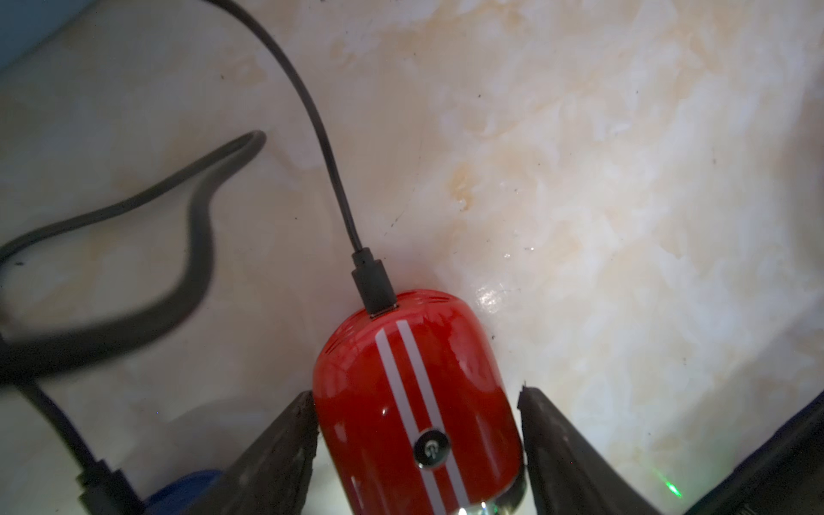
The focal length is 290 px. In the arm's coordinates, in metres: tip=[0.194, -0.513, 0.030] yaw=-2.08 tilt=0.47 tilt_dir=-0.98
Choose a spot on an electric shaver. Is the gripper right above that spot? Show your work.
Electric shaver: at (415, 402)
Where the gripper would land: (414, 411)
Gap right in the image ≈ -0.005 m
Gap up in the image ≈ 0.015 m
Image right, in the arm's axes = (cos(yaw), sin(yaw)) = (cos(-2.08), sin(-2.08)) = (-0.487, -0.873)
Image up, in the arm's axes = (-sin(yaw), cos(yaw)) = (0.873, -0.487)
Move = gap right × image right + gap up × image up = -0.005 × (-0.487, -0.873) + 0.015 × (0.873, -0.487) = (0.016, -0.003) m
New position = tip + move = (0.194, -0.513) + (0.016, -0.003) = (0.210, -0.516) m
Length of the move = √(0.016² + (-0.003)²) = 0.016 m
Lined up (within 0.02 m)? 0.016 < 0.02, so yes
